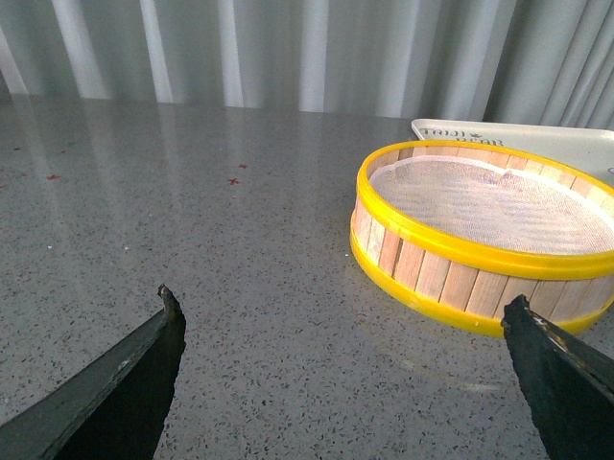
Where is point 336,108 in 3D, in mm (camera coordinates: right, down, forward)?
(59, -249, 749)

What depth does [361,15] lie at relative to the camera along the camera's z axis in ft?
2.19

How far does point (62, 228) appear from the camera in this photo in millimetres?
359

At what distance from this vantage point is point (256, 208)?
1.335 ft

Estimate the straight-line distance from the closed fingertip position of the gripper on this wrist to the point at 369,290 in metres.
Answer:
0.20

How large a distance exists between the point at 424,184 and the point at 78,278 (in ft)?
1.09

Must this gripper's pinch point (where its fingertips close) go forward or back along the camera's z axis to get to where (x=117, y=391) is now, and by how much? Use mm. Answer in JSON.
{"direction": "back", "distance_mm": 33}

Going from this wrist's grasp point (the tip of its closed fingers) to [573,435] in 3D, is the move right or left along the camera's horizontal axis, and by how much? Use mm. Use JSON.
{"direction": "right", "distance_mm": 44}

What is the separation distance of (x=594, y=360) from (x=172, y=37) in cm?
78.3

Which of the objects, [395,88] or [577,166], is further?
[395,88]

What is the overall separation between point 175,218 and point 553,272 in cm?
32.2

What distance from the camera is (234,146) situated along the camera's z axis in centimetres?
57.6

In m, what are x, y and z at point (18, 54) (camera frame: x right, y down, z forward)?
(-0.549, -0.348, 0.726)

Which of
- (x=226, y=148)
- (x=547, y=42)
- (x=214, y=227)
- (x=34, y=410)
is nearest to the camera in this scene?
(x=34, y=410)

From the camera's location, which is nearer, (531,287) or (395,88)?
(531,287)

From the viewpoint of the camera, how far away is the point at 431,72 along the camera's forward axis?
2.328 feet

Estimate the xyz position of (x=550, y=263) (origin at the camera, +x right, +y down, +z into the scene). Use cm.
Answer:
(15.0, 1.7, 23.4)

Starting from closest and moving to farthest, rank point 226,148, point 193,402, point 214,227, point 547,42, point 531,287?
point 193,402, point 531,287, point 214,227, point 226,148, point 547,42

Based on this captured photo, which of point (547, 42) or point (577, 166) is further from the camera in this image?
point (547, 42)

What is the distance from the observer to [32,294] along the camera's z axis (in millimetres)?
281

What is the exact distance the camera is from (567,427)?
0.08 m

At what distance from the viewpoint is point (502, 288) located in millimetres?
247

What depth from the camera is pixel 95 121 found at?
0.66 meters

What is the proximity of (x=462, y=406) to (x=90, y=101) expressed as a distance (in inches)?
33.79

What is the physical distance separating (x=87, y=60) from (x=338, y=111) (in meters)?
0.49

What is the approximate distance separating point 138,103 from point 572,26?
0.80 metres

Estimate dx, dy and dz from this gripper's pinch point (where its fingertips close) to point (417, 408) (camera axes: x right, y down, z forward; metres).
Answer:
(0.053, 0.079, 0.113)
